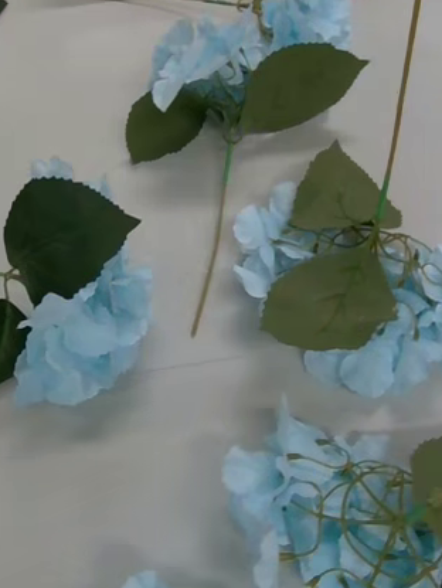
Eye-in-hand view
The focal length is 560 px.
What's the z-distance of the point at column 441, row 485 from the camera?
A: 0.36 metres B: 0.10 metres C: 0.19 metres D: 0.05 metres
A
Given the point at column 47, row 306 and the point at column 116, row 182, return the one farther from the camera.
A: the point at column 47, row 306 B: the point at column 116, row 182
B
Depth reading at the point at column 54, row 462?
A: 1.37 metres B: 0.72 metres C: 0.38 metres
C
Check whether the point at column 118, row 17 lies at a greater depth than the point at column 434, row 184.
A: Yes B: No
A
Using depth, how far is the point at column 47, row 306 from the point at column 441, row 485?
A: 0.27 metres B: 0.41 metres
A
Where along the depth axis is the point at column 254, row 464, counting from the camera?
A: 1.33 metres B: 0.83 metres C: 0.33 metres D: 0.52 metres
C
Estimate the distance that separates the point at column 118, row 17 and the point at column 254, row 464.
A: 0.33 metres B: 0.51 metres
B
